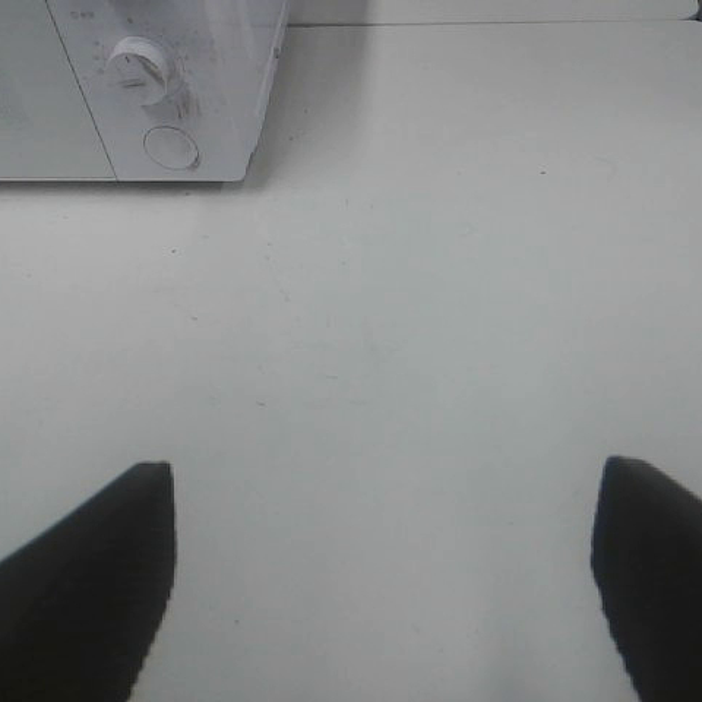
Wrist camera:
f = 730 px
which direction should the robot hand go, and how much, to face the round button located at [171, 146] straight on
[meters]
Left: 0.138 m and up: 0.005 m.
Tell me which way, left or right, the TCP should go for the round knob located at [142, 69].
Left.
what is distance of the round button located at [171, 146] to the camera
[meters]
0.504 m.
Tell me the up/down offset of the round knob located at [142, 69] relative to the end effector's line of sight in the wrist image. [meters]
Up: 0.056 m.
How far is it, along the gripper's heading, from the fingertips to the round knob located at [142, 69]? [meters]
0.367 m.
